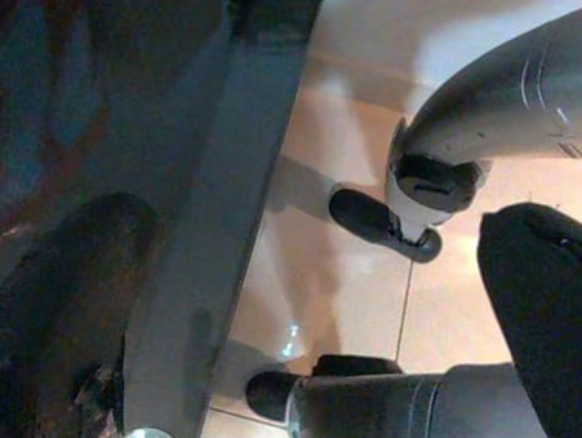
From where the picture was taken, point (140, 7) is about 28.3 cm away.
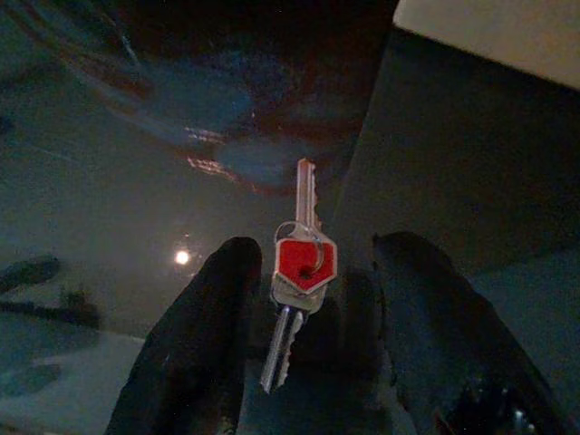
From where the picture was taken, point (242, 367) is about 6.9 cm away.
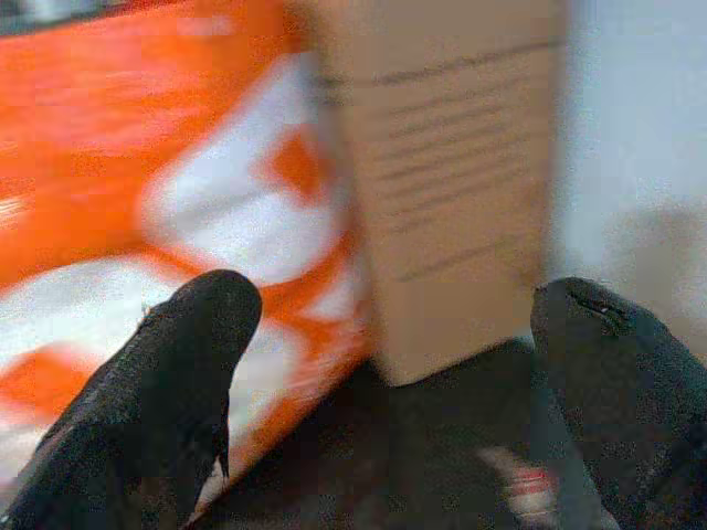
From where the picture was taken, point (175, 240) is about 29.2 cm away.
